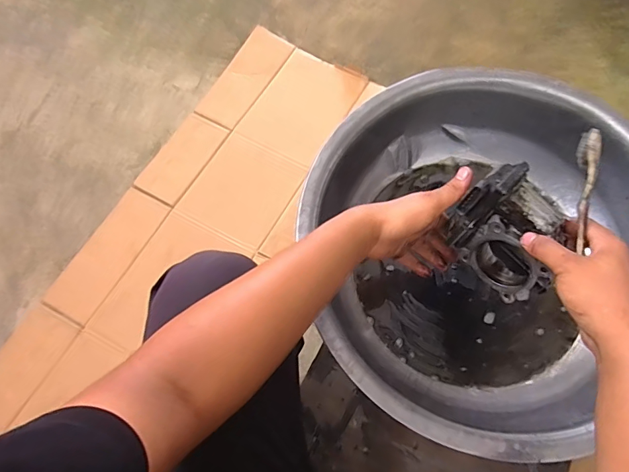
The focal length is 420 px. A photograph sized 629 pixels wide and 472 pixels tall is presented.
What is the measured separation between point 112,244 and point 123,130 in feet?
1.08

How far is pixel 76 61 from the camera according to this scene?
1.27 metres

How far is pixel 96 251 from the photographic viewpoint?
107.4 cm

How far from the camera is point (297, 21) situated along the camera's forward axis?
4.186 feet

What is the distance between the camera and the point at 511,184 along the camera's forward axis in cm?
40.4

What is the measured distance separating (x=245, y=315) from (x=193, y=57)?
1.11 metres

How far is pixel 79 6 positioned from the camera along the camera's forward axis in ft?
4.36

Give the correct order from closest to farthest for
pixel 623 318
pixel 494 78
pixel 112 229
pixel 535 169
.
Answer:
pixel 623 318 < pixel 494 78 < pixel 535 169 < pixel 112 229

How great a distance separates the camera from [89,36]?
1290mm

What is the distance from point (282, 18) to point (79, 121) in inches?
25.19

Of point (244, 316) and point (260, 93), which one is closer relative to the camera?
point (244, 316)

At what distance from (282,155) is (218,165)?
0.572 ft

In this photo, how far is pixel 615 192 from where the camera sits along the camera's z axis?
56.3cm

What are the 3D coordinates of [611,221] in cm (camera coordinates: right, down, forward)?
(43.9, -2.1, 57.5)

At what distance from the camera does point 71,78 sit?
49.39 inches

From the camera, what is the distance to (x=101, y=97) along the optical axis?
1231 millimetres

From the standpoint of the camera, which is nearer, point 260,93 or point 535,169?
point 535,169

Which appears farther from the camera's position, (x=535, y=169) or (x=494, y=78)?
(x=535, y=169)

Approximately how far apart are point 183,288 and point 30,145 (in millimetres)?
978

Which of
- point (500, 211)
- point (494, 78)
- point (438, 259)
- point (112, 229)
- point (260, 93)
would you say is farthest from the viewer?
point (260, 93)

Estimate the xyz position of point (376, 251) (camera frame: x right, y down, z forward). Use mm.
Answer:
(67, 16, 439)

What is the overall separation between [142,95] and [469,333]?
1079 mm

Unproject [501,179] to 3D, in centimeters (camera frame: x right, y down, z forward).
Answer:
(19.1, -5.7, 40.9)
